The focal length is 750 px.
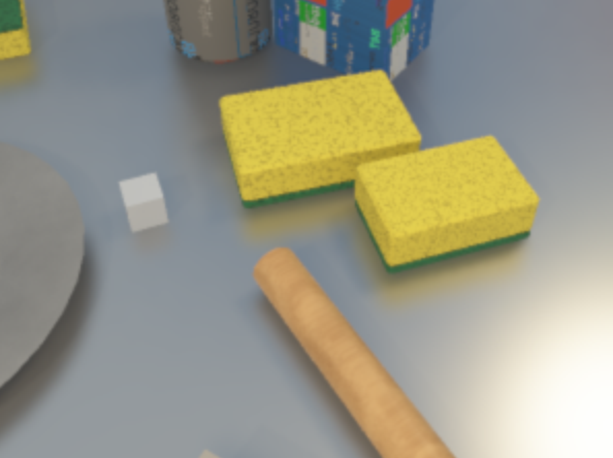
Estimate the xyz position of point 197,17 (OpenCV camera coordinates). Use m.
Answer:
(-0.077, -0.149, 0.516)

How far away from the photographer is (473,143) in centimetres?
43.9

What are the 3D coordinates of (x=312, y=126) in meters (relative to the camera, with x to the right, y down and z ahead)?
(0.004, -0.062, 0.453)

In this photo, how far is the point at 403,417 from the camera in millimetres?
336

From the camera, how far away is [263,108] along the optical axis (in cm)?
46.5

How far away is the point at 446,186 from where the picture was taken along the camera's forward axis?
0.416 metres

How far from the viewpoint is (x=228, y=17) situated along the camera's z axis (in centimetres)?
51.6

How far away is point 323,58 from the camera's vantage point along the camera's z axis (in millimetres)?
543

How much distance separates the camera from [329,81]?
48.2cm

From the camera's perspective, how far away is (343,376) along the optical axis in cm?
35.3

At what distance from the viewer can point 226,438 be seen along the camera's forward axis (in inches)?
14.14
